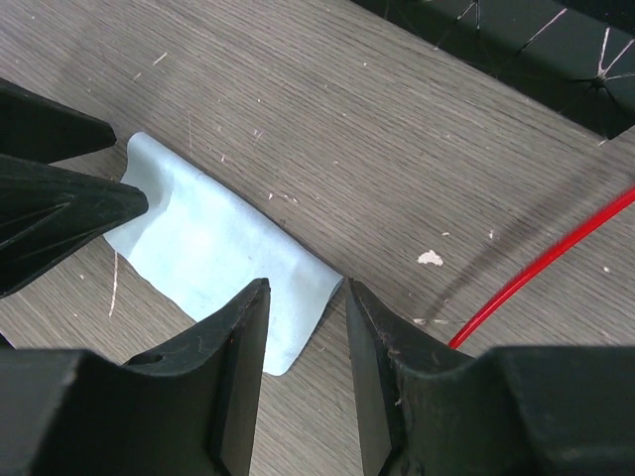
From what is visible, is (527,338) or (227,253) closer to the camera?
(527,338)

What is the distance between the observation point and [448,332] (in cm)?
17.0

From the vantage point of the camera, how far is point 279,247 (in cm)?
19.0

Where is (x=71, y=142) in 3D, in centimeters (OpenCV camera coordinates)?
(-13.0, -5.4, 20.9)

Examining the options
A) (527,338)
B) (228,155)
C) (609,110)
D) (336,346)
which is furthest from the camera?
(228,155)

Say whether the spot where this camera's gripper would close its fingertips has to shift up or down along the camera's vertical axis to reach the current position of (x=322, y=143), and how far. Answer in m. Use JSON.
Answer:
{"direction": "up", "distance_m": 0.066}

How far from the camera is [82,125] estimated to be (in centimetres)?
20.7

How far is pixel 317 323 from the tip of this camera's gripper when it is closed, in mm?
43

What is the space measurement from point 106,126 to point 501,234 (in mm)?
211

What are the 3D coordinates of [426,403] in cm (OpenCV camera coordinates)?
(1.5, 2.1, 5.0)

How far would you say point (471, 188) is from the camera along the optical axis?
169 millimetres

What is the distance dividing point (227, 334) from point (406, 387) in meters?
0.049

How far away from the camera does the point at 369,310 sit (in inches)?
4.25

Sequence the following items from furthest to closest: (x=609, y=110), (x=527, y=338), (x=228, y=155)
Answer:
(x=228, y=155) > (x=527, y=338) > (x=609, y=110)

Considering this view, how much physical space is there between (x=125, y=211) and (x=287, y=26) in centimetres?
12.4

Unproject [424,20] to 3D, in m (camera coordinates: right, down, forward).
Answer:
(0.047, -0.093, 0.161)

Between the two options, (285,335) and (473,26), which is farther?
(285,335)

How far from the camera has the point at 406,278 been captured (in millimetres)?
176

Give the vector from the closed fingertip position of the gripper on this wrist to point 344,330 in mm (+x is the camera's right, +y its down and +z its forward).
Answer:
(17, 24, 33)

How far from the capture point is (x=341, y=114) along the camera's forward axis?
0.188m

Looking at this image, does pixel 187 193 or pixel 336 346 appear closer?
pixel 336 346

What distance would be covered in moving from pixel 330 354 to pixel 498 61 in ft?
0.474

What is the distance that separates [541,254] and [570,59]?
0.070m

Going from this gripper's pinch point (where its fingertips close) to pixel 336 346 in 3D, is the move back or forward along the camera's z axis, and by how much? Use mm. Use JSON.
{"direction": "forward", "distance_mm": 34}

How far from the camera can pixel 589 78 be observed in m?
0.134

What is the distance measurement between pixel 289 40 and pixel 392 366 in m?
0.181

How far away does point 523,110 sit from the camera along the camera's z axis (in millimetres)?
165
